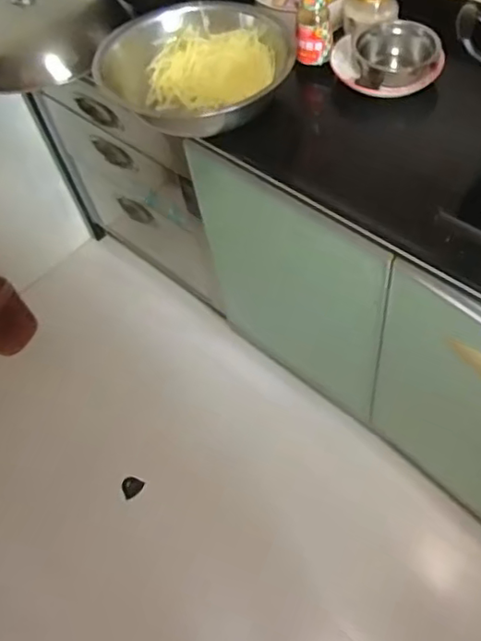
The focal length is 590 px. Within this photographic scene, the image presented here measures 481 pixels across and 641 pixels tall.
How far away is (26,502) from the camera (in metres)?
1.625

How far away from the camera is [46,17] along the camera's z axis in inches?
47.19

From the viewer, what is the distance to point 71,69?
4.108ft

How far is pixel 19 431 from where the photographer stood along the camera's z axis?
5.676 feet

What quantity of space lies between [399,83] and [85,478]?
4.024ft

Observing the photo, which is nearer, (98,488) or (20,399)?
(98,488)

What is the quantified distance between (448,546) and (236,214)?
0.869m

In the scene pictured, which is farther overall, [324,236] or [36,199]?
[36,199]

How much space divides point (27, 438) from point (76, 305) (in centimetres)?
40.5

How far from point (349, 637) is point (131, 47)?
1.255 m

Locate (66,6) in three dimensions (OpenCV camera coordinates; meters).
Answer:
(-0.357, -0.649, 1.213)

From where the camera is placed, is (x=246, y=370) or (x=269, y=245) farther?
(x=246, y=370)

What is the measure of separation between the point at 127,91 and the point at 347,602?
113.3cm

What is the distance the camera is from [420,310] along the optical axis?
4.071 ft

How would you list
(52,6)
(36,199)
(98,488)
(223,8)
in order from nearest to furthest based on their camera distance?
(223,8)
(52,6)
(98,488)
(36,199)

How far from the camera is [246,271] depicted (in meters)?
1.337

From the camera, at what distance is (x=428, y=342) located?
1257mm

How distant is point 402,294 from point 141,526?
82.2 centimetres

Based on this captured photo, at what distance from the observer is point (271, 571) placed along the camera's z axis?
1.325 meters

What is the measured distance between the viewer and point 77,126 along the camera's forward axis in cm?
163.7

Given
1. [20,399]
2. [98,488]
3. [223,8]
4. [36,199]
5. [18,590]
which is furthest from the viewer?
[36,199]

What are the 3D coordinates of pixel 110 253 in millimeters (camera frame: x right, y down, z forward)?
(-407, -215, 1903)

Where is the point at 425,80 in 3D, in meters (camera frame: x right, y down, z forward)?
(0.334, -0.434, 1.014)
